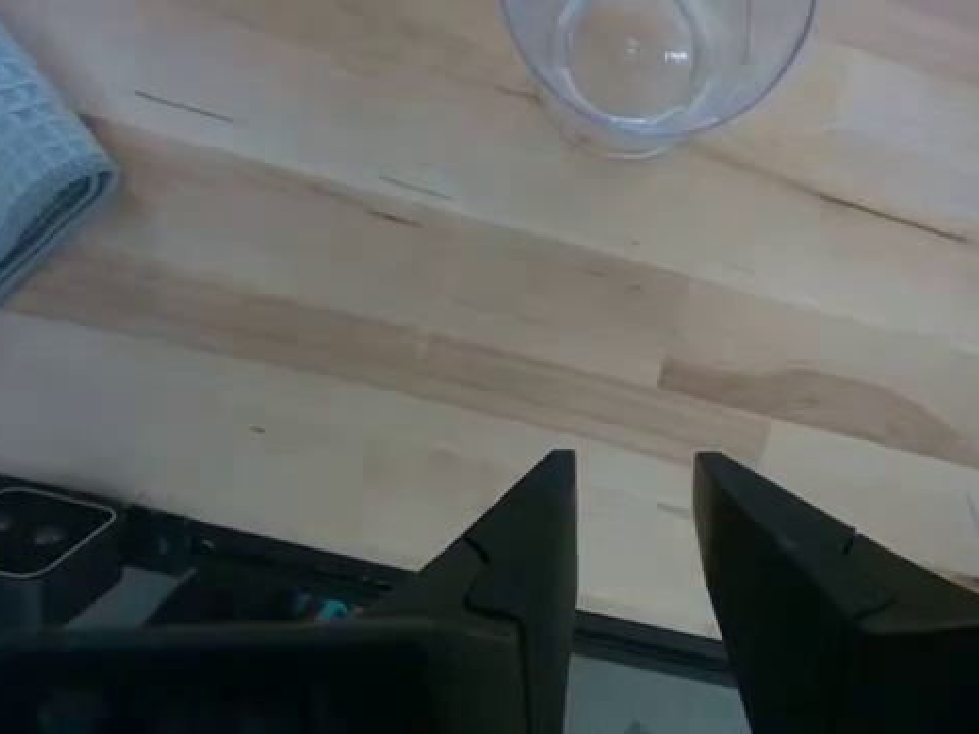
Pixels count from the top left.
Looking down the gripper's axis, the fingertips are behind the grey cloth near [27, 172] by 12.0 cm.
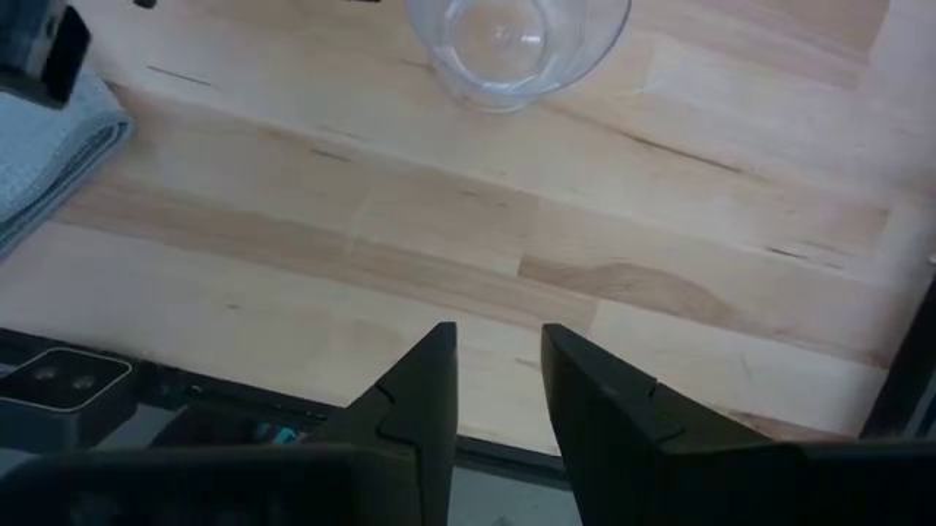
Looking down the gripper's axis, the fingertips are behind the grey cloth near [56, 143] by 12.2 cm.
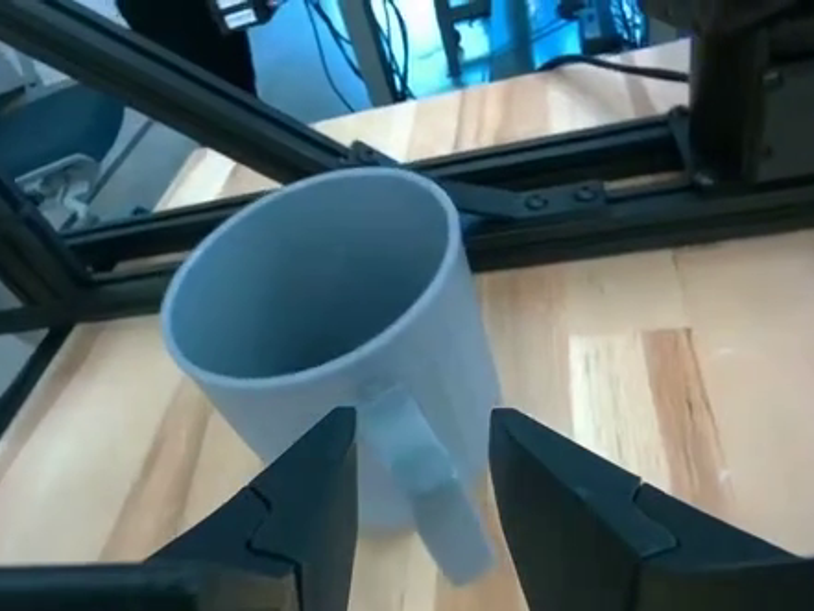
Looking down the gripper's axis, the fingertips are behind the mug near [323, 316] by 10.0 cm.
